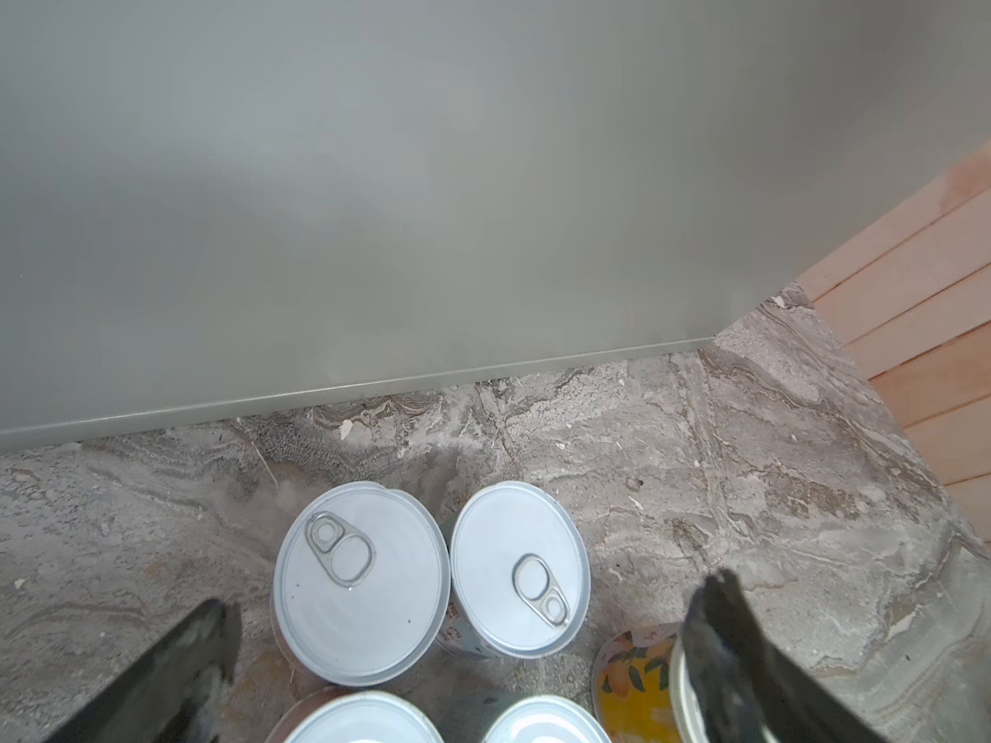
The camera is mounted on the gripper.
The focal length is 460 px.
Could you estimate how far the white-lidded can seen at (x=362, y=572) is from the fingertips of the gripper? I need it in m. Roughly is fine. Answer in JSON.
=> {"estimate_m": 0.12}
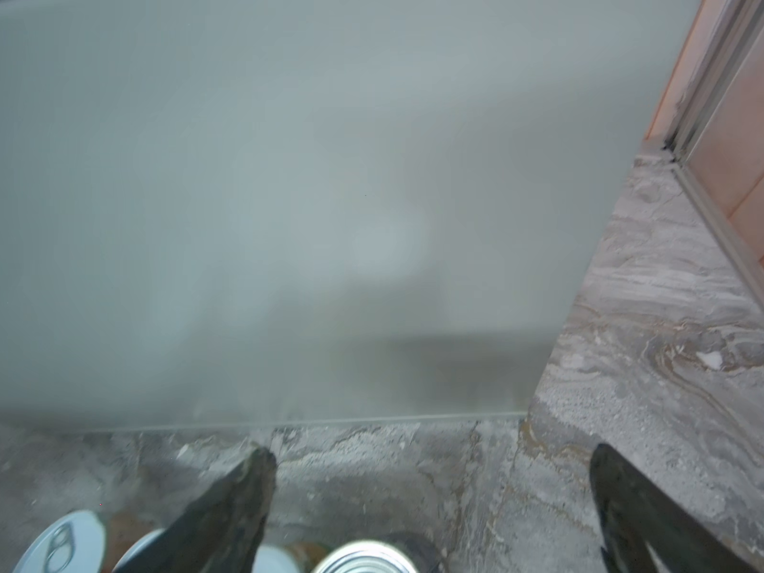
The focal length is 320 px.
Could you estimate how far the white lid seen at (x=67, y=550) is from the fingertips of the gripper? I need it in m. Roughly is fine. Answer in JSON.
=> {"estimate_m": 0.36}
